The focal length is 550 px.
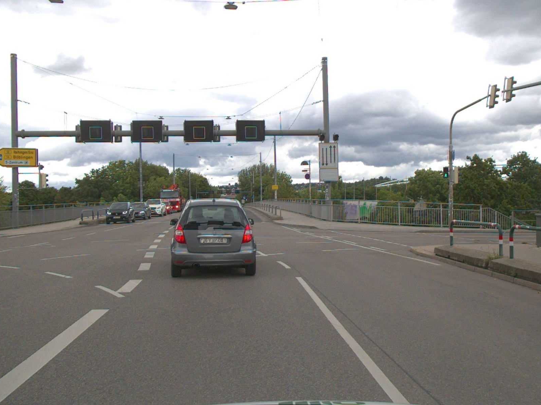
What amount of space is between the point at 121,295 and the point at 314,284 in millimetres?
3434

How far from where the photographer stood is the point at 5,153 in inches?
1339

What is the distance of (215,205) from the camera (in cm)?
1071

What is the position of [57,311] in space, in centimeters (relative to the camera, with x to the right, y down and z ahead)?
(-304, 149, 796)

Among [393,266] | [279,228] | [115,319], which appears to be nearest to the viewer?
[115,319]

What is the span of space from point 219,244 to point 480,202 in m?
29.2

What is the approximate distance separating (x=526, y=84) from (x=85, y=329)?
20.4m

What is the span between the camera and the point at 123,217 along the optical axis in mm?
40844

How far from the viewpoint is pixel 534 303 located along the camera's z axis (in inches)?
319

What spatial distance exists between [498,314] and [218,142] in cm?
2959

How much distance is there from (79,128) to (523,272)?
1199 inches

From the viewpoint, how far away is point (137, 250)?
17505 millimetres

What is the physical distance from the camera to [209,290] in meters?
9.79

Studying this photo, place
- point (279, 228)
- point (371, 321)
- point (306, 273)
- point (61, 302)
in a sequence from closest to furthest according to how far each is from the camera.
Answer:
point (371, 321), point (61, 302), point (306, 273), point (279, 228)

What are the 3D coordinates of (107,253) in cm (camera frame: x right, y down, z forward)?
(-498, 149, 1691)

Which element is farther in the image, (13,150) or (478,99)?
(13,150)

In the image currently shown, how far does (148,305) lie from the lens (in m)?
8.36

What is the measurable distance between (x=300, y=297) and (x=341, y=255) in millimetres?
6932

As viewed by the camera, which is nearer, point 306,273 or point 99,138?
point 306,273

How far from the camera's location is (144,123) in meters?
34.3

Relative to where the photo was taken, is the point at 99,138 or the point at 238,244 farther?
the point at 99,138

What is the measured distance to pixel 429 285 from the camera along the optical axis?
9908 millimetres

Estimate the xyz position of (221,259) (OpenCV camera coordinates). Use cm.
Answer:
(-92, 103, 1048)
